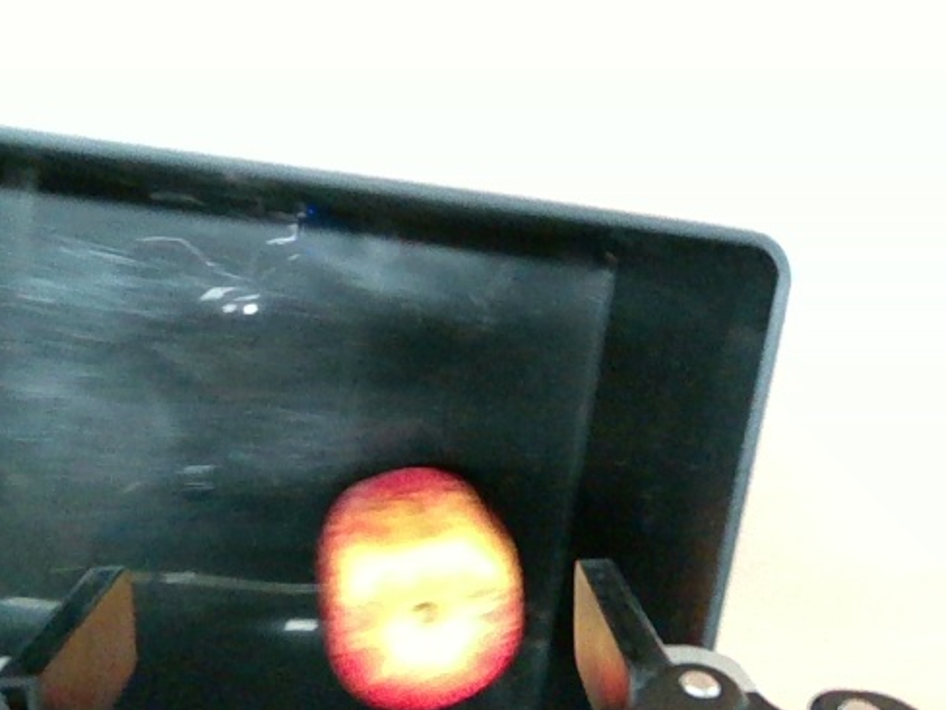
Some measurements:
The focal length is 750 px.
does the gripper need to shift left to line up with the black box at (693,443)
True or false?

False.

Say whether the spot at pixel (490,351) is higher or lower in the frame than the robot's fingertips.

In the frame, the spot at pixel (490,351) appears higher than the robot's fingertips.

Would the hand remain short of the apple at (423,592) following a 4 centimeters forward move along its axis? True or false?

True.

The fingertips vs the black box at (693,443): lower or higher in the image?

The fingertips are lower in the image.

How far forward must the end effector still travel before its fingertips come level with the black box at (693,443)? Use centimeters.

The black box at (693,443) is 7 centimeters ahead.

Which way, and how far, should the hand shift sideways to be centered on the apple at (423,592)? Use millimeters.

Something like 16 millimeters to the right.

